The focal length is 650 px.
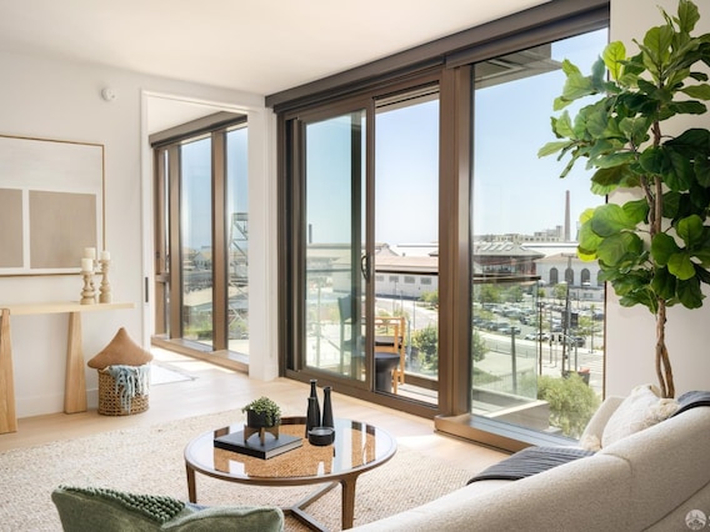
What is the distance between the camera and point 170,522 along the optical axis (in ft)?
3.59

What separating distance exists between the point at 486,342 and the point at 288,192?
2508 millimetres

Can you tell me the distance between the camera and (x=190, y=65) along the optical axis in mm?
4850

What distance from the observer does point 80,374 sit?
15.5 feet

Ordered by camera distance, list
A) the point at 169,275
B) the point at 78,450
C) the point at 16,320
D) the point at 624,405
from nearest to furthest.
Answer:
the point at 624,405 < the point at 78,450 < the point at 16,320 < the point at 169,275

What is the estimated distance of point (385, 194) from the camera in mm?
5570

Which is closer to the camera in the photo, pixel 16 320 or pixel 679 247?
pixel 679 247

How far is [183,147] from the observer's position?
751cm

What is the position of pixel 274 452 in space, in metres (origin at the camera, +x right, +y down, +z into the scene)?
(-0.33, 0.77, 2.66)

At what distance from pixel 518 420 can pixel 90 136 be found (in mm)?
3674

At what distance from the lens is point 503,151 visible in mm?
3995

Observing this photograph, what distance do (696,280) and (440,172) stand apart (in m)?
2.02

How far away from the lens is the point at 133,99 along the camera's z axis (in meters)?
5.06

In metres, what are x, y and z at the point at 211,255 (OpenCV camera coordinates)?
(-1.57, -0.12, 7.12)

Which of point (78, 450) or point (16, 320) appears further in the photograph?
point (16, 320)

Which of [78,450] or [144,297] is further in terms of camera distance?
[144,297]

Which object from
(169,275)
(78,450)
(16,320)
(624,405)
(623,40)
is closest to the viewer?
(624,405)

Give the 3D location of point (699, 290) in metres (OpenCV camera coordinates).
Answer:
(1.36, 0.10, 2.52)

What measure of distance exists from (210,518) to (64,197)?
4.22m

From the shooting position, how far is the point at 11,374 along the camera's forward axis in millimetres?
4261

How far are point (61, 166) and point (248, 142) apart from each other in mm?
1773

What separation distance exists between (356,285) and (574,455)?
9.96ft

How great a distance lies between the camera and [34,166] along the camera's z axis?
463cm
